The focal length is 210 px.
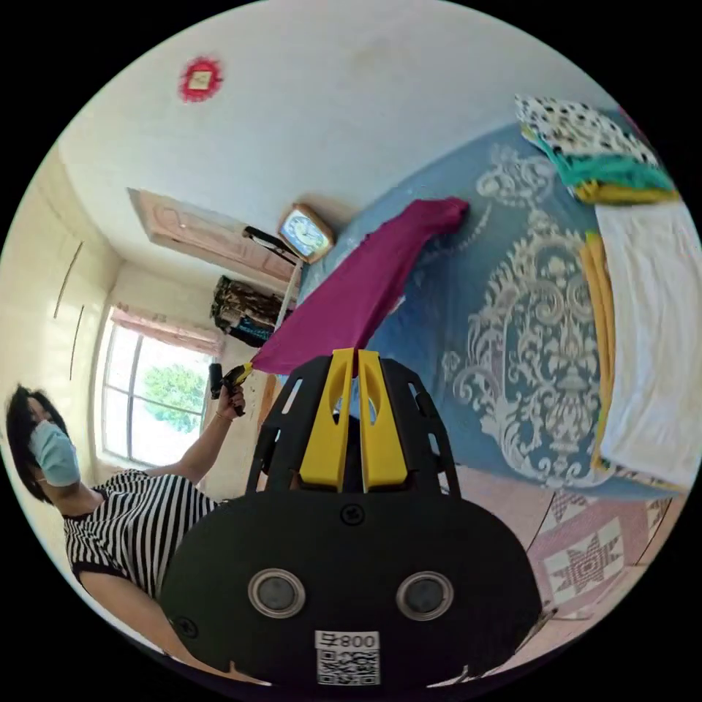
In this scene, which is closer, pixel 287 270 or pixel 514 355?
pixel 514 355

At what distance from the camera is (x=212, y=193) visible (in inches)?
35.27

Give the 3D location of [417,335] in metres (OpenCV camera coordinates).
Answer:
(0.157, -0.052, 0.465)

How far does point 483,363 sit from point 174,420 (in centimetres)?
420.1

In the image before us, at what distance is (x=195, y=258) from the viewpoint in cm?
183.8

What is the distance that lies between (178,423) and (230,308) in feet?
7.816

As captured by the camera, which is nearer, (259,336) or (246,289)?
(246,289)

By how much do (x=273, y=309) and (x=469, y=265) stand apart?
2451 mm

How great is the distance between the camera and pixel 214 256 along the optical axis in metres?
1.892

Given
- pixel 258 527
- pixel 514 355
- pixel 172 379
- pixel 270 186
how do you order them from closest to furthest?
pixel 258 527
pixel 514 355
pixel 270 186
pixel 172 379

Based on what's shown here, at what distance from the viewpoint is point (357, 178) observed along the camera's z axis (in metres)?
0.758

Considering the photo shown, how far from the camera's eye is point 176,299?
2.520 m

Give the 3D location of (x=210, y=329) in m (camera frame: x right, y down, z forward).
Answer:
(-2.231, -0.444, 2.819)

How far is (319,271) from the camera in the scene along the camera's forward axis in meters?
1.202

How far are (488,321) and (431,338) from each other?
0.130 metres

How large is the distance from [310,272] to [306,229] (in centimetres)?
30.3

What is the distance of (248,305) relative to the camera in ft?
7.569

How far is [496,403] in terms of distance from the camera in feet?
0.906

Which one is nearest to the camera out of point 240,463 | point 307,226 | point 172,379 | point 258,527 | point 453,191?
point 258,527

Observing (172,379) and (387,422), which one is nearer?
(387,422)

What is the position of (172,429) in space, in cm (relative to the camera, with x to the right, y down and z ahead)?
(-311.6, 126.7, 266.9)

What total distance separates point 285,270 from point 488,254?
2.083 metres

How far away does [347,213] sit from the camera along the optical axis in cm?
100.7
